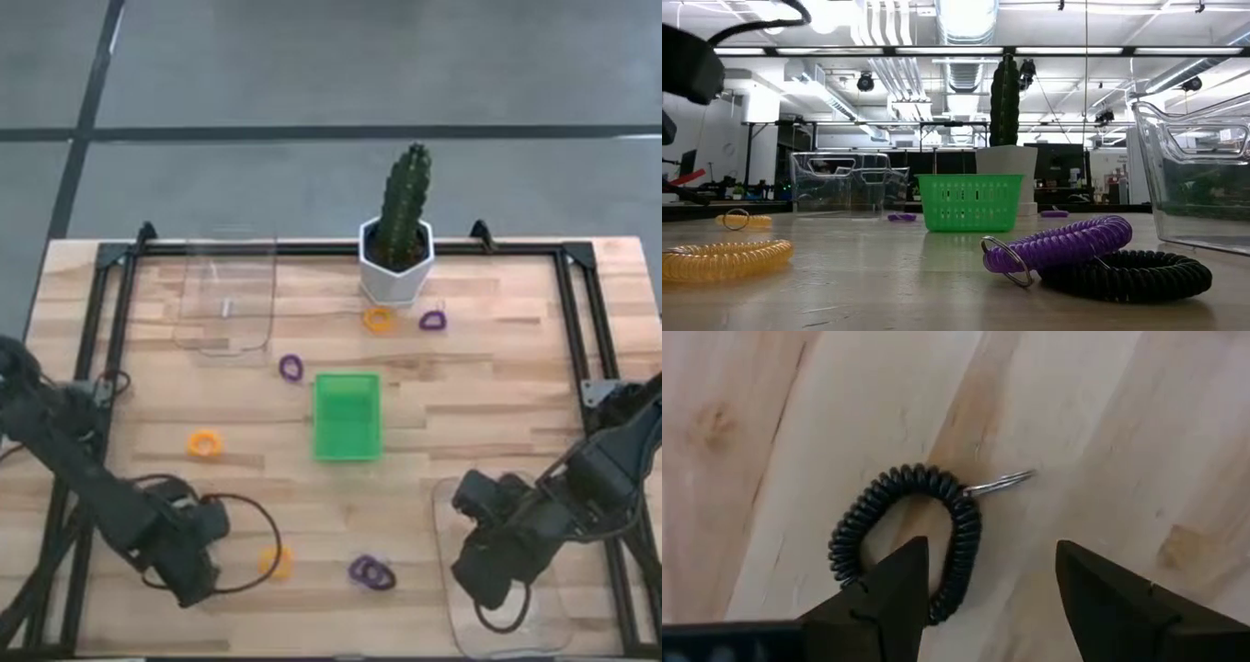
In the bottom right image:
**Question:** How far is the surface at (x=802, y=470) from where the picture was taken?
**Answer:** 11.1 cm

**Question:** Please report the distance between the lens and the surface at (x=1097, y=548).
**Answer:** 12.2 cm

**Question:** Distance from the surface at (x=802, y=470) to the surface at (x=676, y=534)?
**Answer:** 4.8 cm

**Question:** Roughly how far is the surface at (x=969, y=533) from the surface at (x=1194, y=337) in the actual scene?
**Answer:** 9.5 cm

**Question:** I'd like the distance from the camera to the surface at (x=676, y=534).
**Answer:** 11.5 cm

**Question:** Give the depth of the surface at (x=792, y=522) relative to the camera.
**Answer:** 11.5 cm

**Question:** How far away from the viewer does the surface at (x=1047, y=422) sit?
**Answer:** 11.0 cm

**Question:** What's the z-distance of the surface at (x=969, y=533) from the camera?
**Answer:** 11.2 cm

